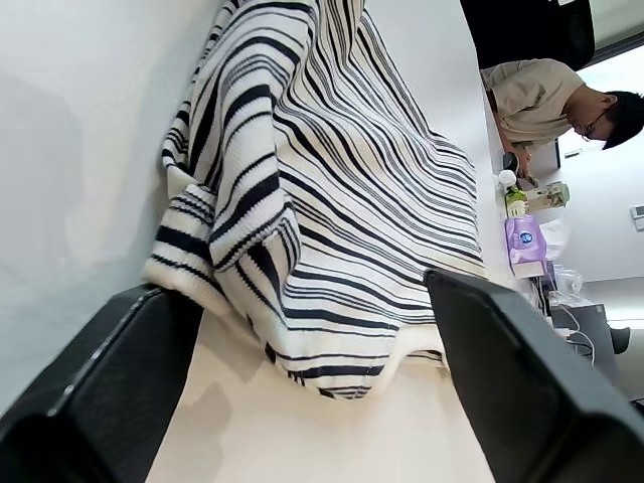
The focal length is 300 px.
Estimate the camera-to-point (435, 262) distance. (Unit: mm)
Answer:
228 mm.
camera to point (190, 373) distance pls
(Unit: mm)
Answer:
89 mm.
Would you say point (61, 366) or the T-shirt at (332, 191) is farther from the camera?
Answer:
The T-shirt at (332, 191).
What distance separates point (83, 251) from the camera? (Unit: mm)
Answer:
75 mm.
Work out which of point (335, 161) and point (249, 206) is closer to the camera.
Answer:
Point (249, 206).
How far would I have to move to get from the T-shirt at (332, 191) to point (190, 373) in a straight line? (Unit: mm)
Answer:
97 mm.
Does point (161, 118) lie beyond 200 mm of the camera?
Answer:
No.
